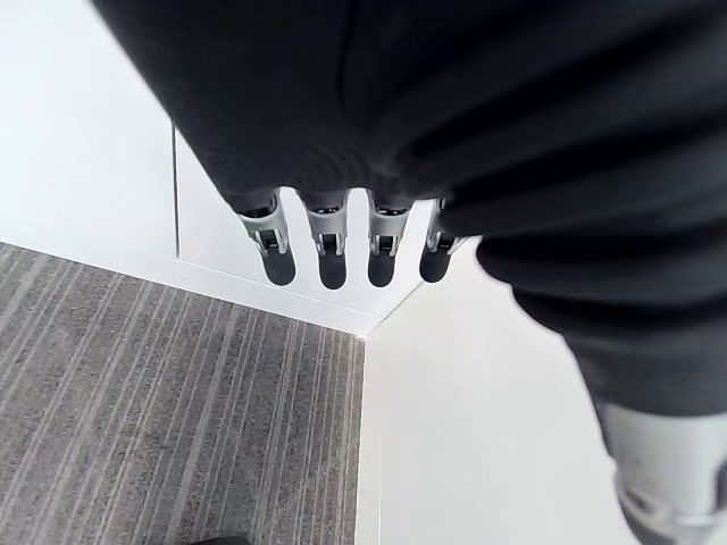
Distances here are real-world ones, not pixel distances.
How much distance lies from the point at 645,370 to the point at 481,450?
36.3cm

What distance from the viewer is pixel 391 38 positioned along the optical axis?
0.05 meters

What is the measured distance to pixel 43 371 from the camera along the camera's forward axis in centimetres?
46.5

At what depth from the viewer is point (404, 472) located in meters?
0.50

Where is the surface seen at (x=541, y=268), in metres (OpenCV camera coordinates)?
(0.033, -0.002, 0.067)

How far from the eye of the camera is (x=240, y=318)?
0.63m

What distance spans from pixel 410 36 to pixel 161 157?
461 millimetres

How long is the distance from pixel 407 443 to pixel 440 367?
5.04 inches

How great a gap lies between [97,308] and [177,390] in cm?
17.8

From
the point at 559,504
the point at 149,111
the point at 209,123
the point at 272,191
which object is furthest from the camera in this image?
the point at 149,111

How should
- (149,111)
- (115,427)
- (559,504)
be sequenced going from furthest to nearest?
(115,427), (149,111), (559,504)

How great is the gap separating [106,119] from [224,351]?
0.37 meters

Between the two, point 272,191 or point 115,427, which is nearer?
point 272,191

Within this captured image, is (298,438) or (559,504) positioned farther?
(298,438)

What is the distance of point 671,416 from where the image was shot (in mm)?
68

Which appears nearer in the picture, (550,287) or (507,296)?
(550,287)

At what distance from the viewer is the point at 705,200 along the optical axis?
46 mm

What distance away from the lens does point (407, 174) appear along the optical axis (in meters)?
0.07

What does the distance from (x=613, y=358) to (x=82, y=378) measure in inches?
24.55

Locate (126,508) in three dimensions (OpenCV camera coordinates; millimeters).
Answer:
(-311, 290, 435)

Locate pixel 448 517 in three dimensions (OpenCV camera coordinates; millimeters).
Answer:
(88, 273, 397)

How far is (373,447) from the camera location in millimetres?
594

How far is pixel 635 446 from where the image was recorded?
0.08 meters
